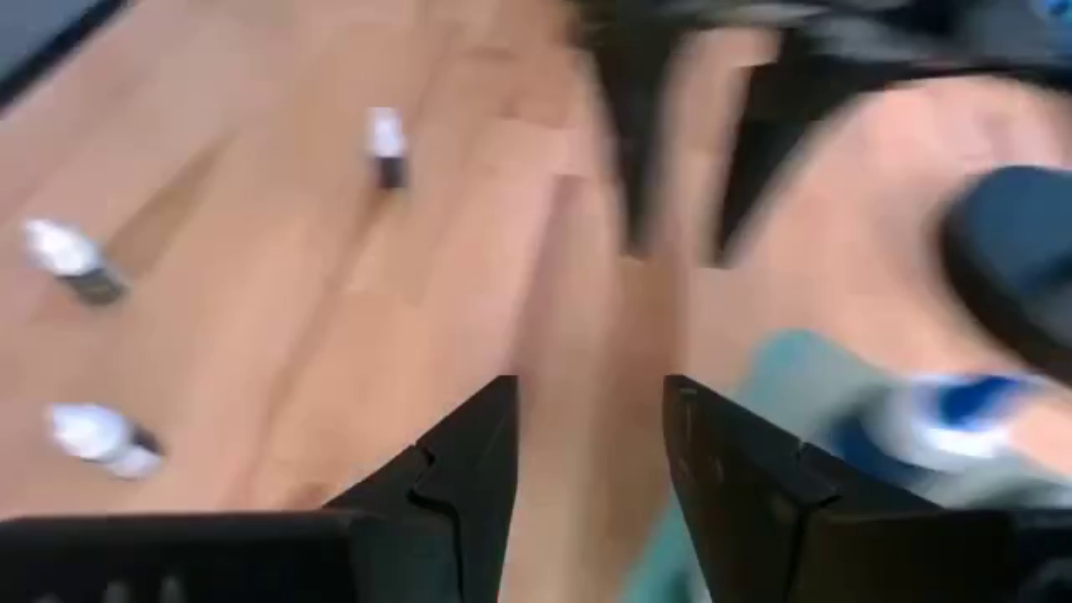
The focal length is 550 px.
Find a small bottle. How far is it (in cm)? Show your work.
Location: (64, 252)
Opposite edges: (58, 277), (89, 240)
Apparent size = √((89 - 58)² + (277 - 240)²) = 48 px
True size ≈ 2.0 cm
Distance from the camera = focal length · true size / apparent size = 550 · 2.0 / 48 = 22.9 cm
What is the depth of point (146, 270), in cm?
26.8
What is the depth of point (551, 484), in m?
0.236
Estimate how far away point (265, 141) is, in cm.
32.4
